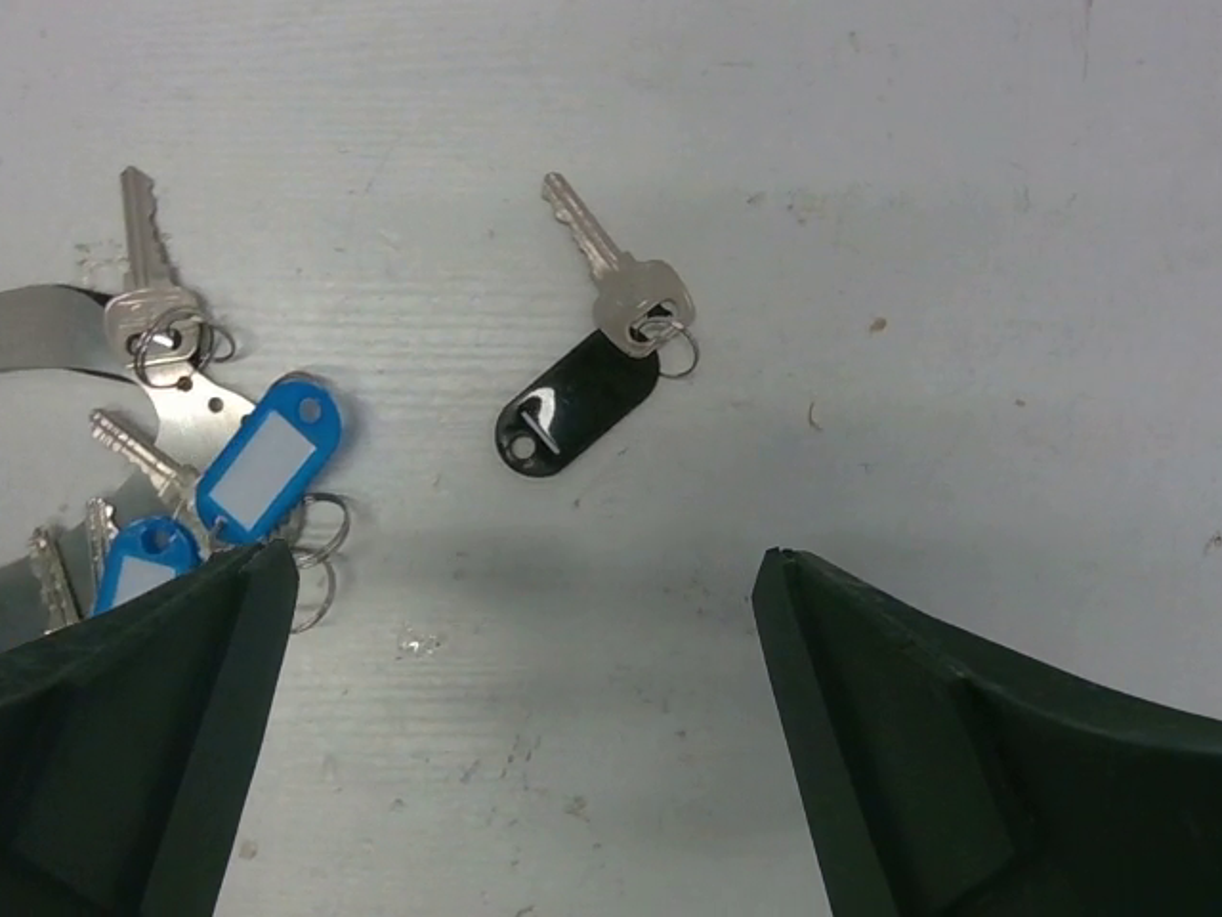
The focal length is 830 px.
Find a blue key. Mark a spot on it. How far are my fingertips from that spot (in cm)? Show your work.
Where the fingertips would meet: at (521, 559), depth ≈ 14.9 cm
Blue key: at (277, 453), depth ≈ 20.9 cm
Forward = object depth − fingertip depth = 20.9 − 14.9 = 6.0 cm
Right of the fingertips ≈ -6.3 cm
Down from the fingertips ≈ -1.9 cm
Distance = √(forward² + right² + down²) = √(6.0² + (-6.3)² + (-1.9)²) = 8.9 cm
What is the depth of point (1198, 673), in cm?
21.9
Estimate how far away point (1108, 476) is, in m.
0.218
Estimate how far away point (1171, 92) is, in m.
0.213
